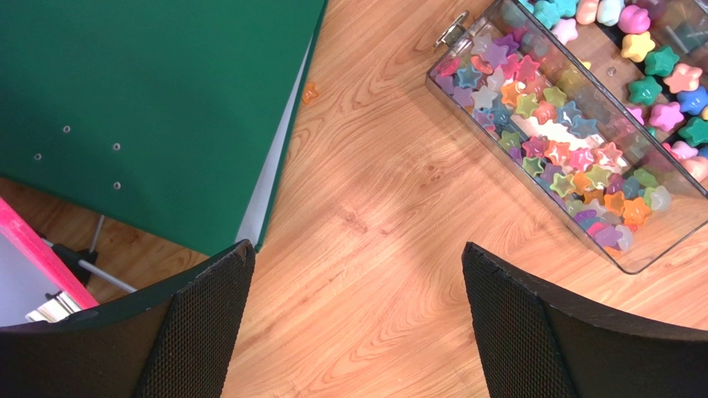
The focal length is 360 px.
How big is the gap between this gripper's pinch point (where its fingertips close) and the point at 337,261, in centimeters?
22.9

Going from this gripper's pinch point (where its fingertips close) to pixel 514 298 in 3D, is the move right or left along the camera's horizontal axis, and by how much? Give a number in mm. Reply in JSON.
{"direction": "right", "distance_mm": 44}

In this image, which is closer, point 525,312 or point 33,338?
point 33,338

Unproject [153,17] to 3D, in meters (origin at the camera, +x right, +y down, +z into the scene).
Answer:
(-0.185, -0.167, 0.321)

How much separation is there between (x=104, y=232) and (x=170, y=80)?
21.1cm

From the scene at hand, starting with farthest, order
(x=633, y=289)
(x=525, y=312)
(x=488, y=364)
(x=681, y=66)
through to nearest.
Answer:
(x=633, y=289) → (x=681, y=66) → (x=488, y=364) → (x=525, y=312)

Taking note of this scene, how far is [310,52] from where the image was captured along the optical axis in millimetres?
329

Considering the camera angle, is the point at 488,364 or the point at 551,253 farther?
the point at 551,253

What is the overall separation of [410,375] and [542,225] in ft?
0.677

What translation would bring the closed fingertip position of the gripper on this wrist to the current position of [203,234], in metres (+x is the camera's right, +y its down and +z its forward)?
(-0.129, 0.008, 0.148)

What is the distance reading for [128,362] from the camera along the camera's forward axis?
6.8cm

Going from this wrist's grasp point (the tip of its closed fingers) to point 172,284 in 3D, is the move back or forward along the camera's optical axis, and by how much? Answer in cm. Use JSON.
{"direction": "back", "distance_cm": 5.4}

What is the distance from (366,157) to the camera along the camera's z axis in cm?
35.1

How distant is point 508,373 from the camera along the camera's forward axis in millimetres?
102

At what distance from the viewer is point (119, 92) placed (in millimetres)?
318

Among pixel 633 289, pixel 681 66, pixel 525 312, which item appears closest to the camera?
pixel 525 312

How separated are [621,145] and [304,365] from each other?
1.236 ft

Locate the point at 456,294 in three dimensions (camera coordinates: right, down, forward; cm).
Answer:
(9.8, 9.3, 36.1)

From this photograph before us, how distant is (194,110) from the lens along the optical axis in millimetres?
310

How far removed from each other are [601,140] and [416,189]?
16.7 cm

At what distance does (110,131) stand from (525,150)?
37.1 cm

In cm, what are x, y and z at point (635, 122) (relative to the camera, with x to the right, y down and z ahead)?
(20.2, -5.9, 25.9)

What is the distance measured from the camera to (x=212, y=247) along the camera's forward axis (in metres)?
0.296

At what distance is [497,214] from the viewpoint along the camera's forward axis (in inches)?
13.48

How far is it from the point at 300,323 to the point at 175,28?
0.313 metres

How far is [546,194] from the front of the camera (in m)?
0.300

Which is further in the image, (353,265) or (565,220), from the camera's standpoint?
(353,265)
